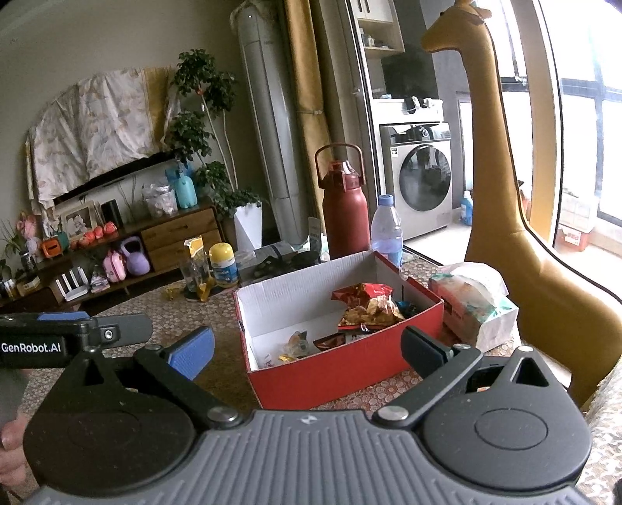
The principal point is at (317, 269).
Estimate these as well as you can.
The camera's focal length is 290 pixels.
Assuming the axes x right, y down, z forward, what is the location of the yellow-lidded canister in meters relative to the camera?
(-0.209, -0.015, 0.678)
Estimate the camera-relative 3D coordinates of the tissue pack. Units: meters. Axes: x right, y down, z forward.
(0.248, 0.080, 0.363)
